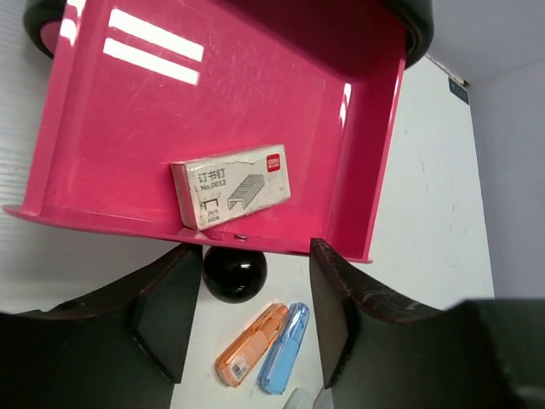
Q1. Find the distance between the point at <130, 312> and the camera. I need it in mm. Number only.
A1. 73

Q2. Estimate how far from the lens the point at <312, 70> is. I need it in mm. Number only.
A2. 198

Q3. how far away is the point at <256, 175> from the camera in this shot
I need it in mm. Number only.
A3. 162

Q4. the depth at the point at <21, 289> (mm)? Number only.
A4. 199

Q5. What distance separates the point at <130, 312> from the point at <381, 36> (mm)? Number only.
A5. 200

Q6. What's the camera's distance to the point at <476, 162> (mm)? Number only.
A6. 749

